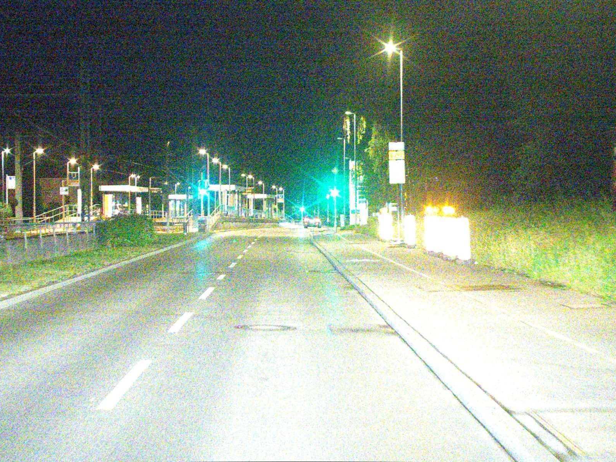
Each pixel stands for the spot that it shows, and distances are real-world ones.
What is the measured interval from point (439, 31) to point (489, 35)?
7546 millimetres

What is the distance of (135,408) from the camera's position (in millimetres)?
9970

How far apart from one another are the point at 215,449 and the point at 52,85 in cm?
3588

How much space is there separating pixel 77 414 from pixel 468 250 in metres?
23.8

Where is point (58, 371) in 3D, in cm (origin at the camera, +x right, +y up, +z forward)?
(-229, -128, 1212)

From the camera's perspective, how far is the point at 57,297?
71.4 feet

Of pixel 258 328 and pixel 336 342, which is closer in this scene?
pixel 336 342

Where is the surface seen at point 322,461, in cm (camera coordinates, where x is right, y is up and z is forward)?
(9, -140, 807)

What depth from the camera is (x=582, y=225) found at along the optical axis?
1127 inches

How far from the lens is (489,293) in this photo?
22104mm

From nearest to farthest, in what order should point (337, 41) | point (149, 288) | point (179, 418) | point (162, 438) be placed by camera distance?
point (162, 438) < point (179, 418) < point (149, 288) < point (337, 41)

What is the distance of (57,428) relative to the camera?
9.04 m

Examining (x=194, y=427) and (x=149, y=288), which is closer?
(x=194, y=427)

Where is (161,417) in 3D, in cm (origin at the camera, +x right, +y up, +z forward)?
(-107, -135, 959)

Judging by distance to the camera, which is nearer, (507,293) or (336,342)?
(336,342)

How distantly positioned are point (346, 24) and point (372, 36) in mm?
2826

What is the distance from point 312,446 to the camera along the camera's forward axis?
8.48m

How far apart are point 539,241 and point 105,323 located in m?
12.7

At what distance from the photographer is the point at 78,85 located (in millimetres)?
42966

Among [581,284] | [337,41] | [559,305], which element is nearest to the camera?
[559,305]

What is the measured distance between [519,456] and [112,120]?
36256 millimetres

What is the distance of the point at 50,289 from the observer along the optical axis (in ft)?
73.3

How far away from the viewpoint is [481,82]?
7254cm
